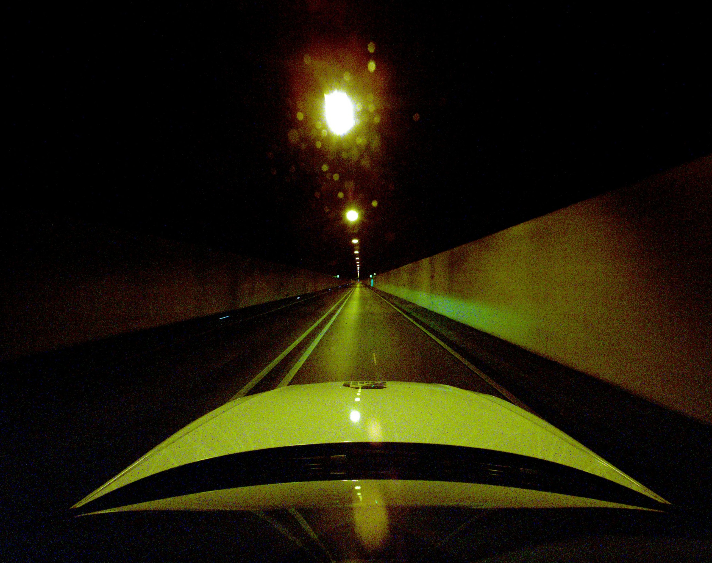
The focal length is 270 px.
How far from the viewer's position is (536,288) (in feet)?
17.0

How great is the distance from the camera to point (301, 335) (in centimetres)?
757

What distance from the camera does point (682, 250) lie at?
2818 mm

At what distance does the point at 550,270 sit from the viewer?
477cm

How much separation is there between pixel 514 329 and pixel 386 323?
14.7 feet

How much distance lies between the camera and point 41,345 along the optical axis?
16.9ft

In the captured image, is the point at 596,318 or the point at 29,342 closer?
the point at 596,318

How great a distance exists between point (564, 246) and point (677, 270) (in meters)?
1.67

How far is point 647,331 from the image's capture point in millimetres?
3134

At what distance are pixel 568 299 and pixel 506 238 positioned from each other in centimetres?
232

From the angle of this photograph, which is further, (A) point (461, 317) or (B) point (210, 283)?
(B) point (210, 283)

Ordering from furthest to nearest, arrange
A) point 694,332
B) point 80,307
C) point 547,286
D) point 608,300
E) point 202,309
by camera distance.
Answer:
point 202,309, point 80,307, point 547,286, point 608,300, point 694,332

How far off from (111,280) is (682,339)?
33.6 ft

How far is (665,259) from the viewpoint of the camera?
9.74 feet

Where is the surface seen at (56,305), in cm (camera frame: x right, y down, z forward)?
(-613, 50, 537)

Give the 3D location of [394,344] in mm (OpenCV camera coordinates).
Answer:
(824, 1534, 6463)

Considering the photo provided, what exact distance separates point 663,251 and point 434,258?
9.44 metres

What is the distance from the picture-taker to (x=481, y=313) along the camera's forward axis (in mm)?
7520

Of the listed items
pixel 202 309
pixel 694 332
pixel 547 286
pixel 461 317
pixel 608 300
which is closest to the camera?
pixel 694 332

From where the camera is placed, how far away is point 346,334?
7.64 metres

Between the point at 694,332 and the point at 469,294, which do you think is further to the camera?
the point at 469,294

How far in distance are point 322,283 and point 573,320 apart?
40970 millimetres

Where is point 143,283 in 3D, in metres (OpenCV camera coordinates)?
(-6.14, 0.11, 7.52)
